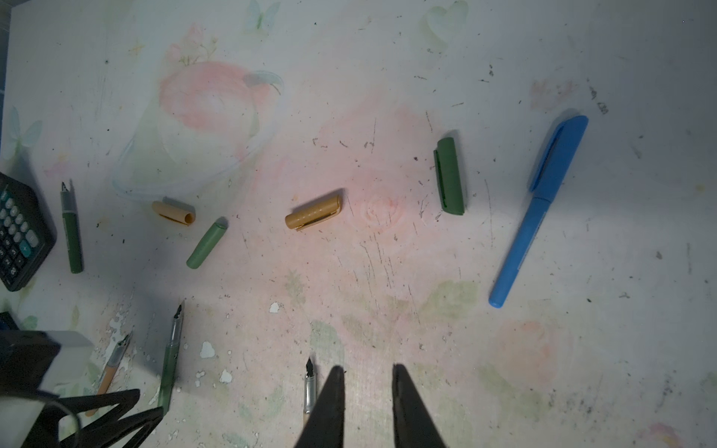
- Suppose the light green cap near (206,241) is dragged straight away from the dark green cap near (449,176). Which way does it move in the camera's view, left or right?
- left
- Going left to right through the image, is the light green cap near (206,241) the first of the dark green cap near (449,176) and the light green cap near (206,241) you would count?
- yes
